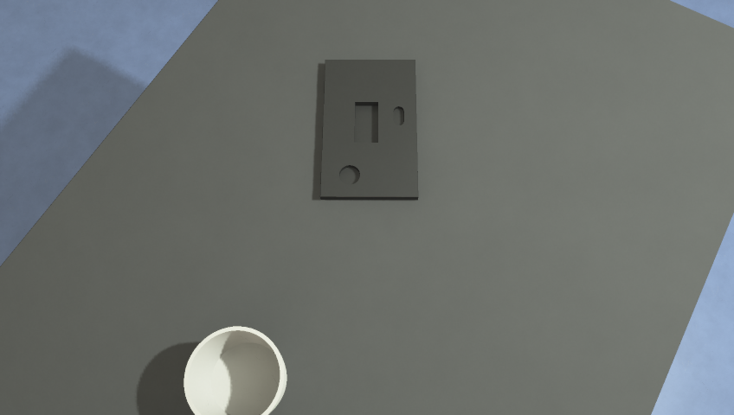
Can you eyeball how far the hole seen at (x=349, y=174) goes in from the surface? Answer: 0.5 centimeters
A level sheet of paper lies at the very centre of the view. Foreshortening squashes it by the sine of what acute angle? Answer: 71°
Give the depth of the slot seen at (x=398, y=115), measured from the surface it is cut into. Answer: 0.4 centimeters
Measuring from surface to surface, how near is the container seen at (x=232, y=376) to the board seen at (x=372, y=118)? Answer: 14.3 centimeters
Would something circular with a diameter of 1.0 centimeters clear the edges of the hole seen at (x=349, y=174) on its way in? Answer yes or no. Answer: Yes
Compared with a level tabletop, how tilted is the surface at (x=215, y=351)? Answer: 84°
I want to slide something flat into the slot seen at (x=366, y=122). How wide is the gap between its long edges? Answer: 2.4 centimeters
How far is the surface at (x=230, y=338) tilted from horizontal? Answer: 84°
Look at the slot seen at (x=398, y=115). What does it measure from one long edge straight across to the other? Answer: 1.1 centimeters
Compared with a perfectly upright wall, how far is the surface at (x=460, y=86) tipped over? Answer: 90°
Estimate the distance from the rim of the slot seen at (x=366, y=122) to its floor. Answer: 0.7 centimeters
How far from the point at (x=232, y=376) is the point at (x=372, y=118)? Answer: 28.3 centimeters
